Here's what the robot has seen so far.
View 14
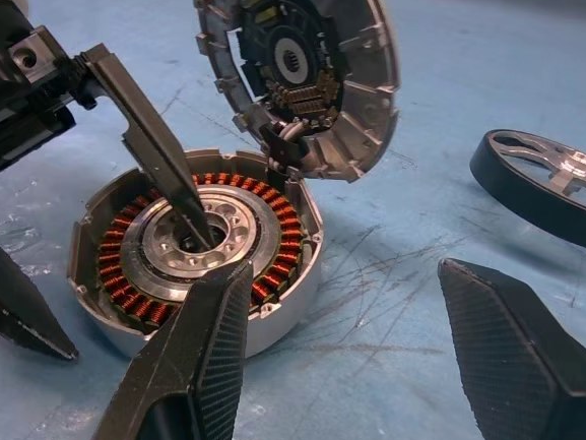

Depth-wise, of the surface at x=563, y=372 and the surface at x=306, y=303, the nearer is the surface at x=563, y=372.
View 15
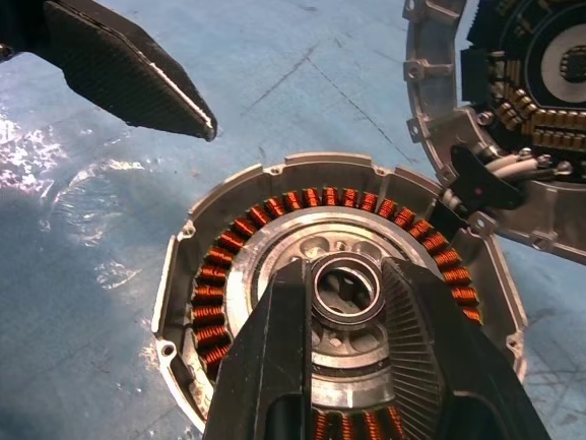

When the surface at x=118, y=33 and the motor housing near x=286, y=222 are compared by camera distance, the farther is the motor housing near x=286, y=222.
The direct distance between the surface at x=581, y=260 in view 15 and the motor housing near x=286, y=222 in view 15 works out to 7.8 cm.
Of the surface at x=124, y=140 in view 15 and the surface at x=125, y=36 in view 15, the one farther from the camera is the surface at x=124, y=140 in view 15.
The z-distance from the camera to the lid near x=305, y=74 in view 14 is 14.3 cm.
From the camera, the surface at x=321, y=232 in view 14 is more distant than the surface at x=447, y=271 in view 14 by 5.5 cm.
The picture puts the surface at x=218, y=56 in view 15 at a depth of 23.4 cm.
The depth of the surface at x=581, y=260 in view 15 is 9.2 cm.
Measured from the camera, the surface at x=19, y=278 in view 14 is 14.2 cm away.
